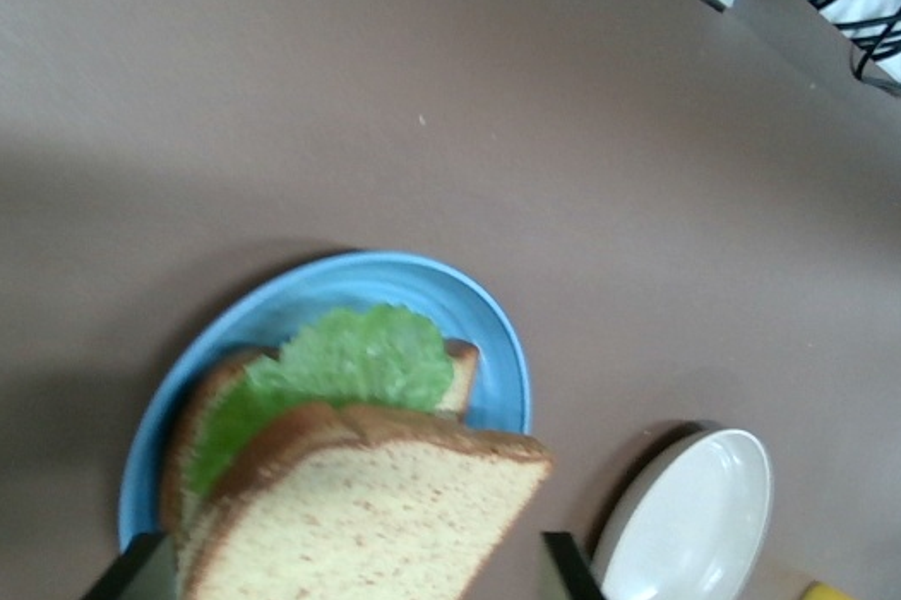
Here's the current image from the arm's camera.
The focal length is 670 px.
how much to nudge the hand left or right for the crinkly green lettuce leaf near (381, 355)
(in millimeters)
right: 2 millimeters
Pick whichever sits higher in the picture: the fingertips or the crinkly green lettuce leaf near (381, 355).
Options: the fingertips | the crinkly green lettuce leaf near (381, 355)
the crinkly green lettuce leaf near (381, 355)
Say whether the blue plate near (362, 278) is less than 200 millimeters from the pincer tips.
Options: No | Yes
Yes
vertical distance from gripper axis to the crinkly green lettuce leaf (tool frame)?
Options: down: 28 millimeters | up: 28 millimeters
up: 28 millimeters
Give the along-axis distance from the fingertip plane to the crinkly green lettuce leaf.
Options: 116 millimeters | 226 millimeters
116 millimeters
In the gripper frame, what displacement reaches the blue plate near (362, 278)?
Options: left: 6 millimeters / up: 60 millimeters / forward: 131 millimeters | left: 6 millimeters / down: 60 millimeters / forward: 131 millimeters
left: 6 millimeters / up: 60 millimeters / forward: 131 millimeters
